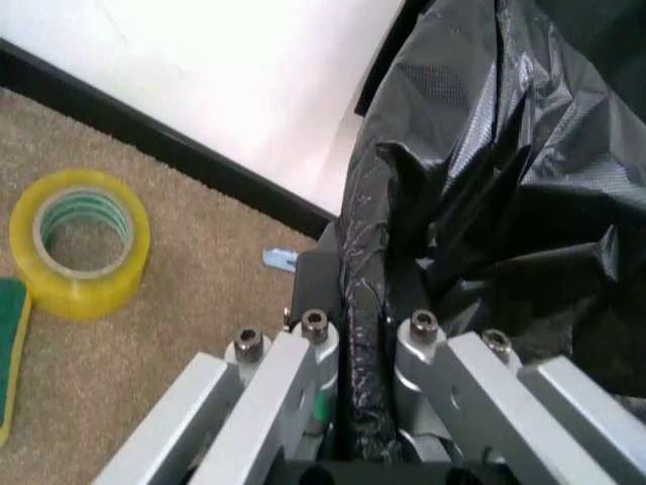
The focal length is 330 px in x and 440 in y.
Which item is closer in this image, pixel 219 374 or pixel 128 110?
pixel 219 374

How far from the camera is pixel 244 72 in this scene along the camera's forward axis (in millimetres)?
383

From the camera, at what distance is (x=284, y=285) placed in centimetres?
49.6

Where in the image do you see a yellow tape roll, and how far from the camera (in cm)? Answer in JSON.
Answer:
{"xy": [81, 244], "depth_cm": 36.8}

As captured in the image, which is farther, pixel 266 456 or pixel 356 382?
pixel 356 382

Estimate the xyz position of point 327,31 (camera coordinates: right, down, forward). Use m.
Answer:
(0.007, -0.172, 0.351)

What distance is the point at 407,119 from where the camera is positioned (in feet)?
0.432

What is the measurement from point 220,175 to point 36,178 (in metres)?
0.210

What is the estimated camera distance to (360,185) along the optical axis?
0.393ft

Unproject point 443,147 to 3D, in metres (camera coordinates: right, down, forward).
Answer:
(0.049, -0.029, 0.130)

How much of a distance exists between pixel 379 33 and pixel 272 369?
34.5 centimetres

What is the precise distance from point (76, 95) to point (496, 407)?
0.506 metres

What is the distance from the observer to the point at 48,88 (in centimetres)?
39.6

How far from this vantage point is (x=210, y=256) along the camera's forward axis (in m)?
0.448

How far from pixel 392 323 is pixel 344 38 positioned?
1.045ft

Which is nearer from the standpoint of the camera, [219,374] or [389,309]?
[219,374]

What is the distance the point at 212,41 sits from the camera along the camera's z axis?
36.0cm

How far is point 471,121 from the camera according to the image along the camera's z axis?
13.3cm
